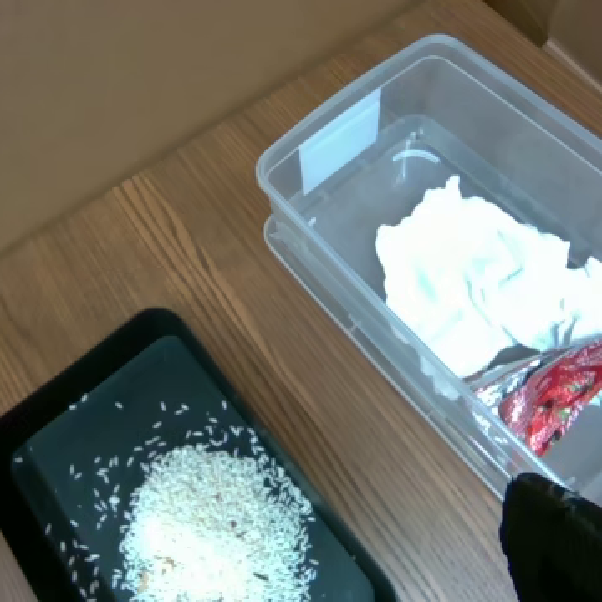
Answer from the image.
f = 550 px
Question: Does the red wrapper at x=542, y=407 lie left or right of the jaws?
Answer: right

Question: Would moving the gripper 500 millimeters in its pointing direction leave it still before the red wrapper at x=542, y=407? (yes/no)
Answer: no

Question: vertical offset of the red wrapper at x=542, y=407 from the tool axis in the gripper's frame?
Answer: down by 152 millimeters

